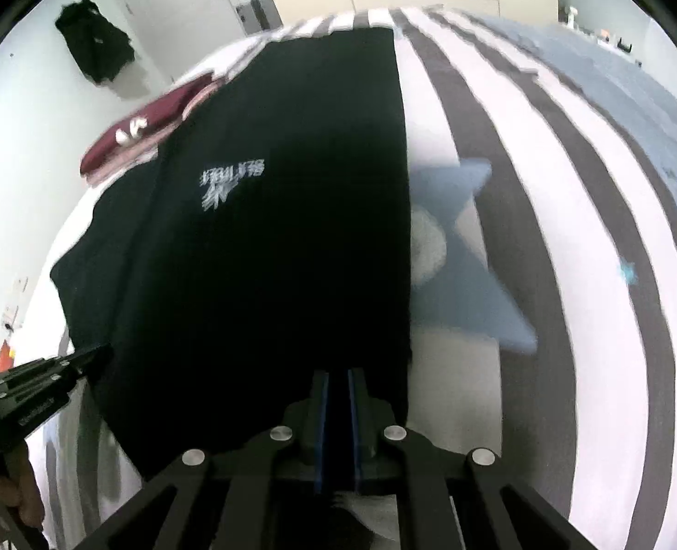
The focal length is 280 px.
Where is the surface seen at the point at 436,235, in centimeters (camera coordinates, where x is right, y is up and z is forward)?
(5.5, 2.3, 15.4)

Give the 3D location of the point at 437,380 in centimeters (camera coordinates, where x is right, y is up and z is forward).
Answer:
(4.5, -4.6, 11.6)

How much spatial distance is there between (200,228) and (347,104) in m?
0.179

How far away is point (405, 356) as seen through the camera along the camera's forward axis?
0.406 feet

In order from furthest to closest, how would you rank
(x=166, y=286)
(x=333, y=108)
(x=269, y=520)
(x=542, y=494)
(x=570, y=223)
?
(x=333, y=108) > (x=166, y=286) > (x=570, y=223) > (x=542, y=494) > (x=269, y=520)

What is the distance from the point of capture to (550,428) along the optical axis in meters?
0.090

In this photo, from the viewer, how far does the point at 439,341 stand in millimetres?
125

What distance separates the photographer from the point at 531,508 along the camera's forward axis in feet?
0.124

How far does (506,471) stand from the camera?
0.051 metres

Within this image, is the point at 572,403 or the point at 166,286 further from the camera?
the point at 166,286

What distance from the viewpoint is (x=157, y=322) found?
16.0 centimetres

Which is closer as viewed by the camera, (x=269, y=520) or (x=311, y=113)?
(x=269, y=520)

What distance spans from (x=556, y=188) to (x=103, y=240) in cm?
42.4

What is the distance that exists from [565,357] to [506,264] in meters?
0.060

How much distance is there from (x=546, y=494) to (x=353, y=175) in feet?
0.716

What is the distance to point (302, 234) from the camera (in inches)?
6.65

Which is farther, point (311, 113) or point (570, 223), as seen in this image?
point (311, 113)

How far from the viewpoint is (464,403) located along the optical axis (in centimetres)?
10.8

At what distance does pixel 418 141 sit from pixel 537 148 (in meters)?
0.104

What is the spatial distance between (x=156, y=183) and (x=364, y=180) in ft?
0.747

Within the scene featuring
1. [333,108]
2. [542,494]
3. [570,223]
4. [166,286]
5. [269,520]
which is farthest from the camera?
[333,108]

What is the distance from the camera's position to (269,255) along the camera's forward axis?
16.6 cm

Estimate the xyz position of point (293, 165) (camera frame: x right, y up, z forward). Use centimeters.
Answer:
(-3.4, 8.5, 20.5)
